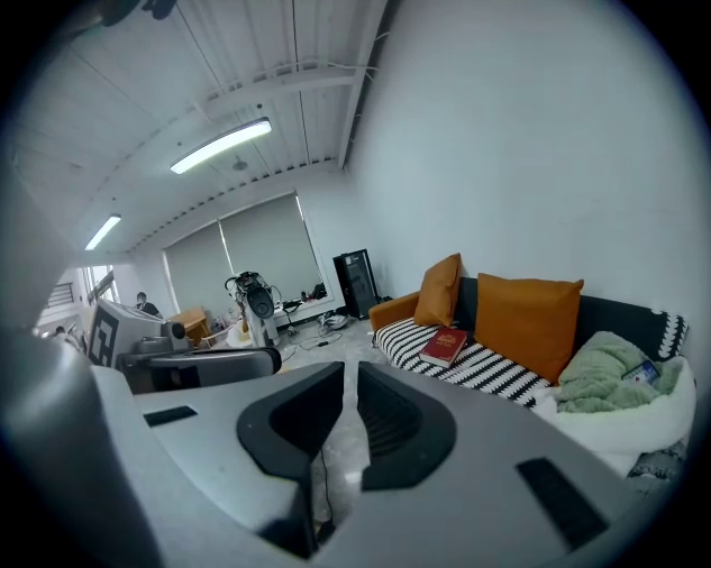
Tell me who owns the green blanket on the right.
The photo can't show who owns the green blanket.
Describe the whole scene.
A wide, rounded view past a gripper's jaws shows a white room with strip lights on the ceiling and covered windows at the far end. On the right is a sofa with orange cushions, a black and white patterned cover, a red book and a green blanket. Robotic equipment and cluttered surfaces are on the left and at the back.
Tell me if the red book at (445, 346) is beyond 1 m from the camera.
no
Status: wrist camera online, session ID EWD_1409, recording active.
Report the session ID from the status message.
EWD_1409
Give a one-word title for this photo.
Workshop
